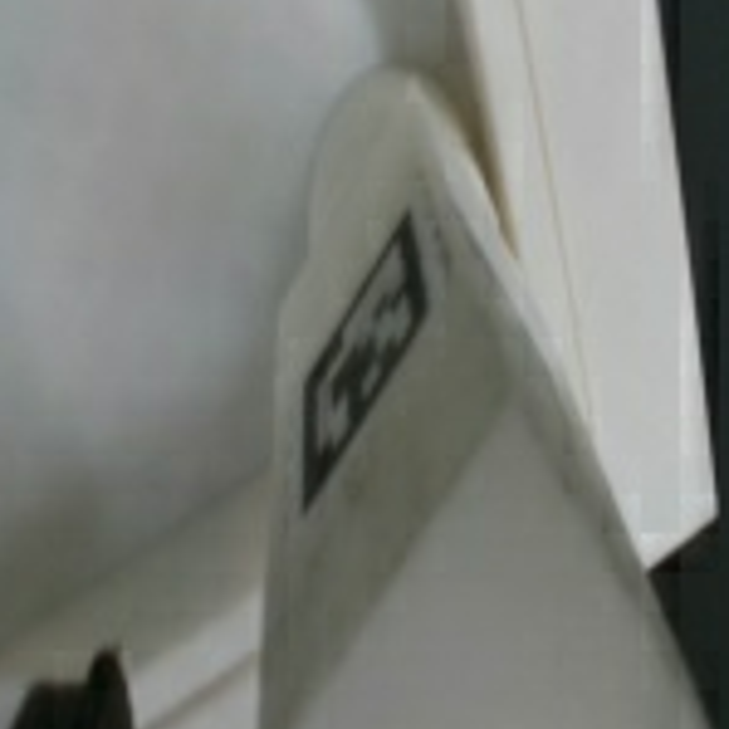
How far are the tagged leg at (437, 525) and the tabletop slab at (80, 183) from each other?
roughly 4.1 inches
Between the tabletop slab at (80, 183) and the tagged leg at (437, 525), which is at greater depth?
the tabletop slab
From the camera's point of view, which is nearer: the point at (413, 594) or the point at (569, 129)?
the point at (413, 594)
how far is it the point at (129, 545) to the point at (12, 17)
roughly 2.5 inches
